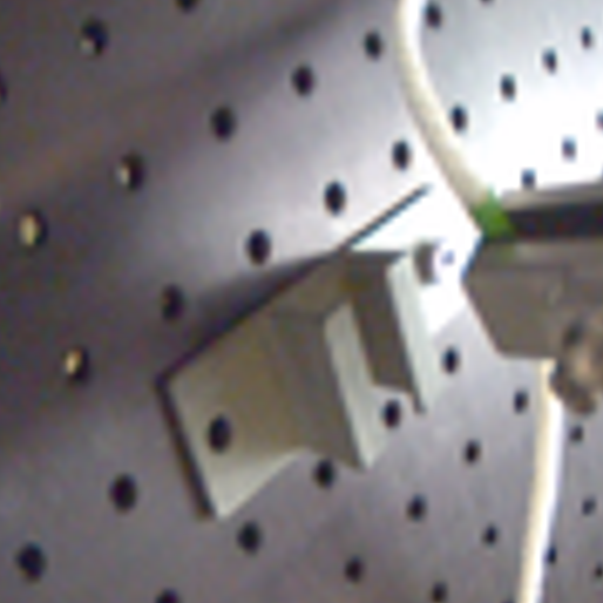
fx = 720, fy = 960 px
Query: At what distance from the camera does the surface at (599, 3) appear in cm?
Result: 24.7
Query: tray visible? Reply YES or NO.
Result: NO
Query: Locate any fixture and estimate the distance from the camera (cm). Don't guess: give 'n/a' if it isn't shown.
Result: (321, 369), 15.8 centimetres
